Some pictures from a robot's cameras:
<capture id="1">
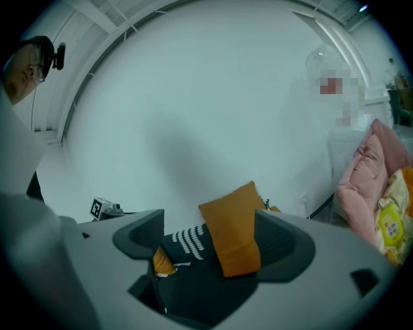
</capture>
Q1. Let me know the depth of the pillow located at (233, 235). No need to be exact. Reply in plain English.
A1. The camera sees the pillow located at (233, 235) at a depth of 18 inches.

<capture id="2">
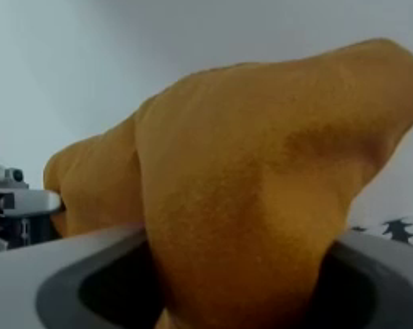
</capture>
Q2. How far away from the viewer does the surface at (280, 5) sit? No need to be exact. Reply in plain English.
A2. Relative to the camera, the surface at (280, 5) sits at a depth of 8 inches.

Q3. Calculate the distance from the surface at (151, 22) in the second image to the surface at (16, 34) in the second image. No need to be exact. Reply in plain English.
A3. Taking depth into account, the surface at (151, 22) in the second image and the surface at (16, 34) in the second image are 16 inches apart.

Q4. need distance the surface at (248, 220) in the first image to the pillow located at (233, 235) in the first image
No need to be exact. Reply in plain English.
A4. From the surface at (248, 220) in the first image to the pillow located at (233, 235) in the first image it is 5 inches.

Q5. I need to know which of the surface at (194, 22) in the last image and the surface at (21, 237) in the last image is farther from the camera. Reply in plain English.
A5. For the surface at (194, 22) in the last image versus the surface at (21, 237) in the last image, the deeper object is the surface at (21, 237) in the last image.

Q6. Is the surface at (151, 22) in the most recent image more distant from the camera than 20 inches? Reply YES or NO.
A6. NO

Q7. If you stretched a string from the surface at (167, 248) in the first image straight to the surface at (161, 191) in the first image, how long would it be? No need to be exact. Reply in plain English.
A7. The distance from the surface at (167, 248) in the first image to the surface at (161, 191) in the first image is 22 inches.

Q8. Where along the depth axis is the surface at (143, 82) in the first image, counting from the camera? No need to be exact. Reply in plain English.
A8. The surface at (143, 82) in the first image has a depth from the camera of 20 inches.

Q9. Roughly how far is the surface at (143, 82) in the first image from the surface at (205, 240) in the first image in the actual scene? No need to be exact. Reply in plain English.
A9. distance from the surface at (143, 82) in the first image to the surface at (205, 240) in the first image is roughly 49 inches

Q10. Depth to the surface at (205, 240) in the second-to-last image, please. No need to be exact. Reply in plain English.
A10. The surface at (205, 240) in the second-to-last image has a depth from the camera of 24 inches.

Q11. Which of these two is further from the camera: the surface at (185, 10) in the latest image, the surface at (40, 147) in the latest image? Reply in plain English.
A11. Of the pair the surface at (185, 10) in the latest image and the surface at (40, 147) in the latest image, the one farther out is the surface at (40, 147) in the latest image.

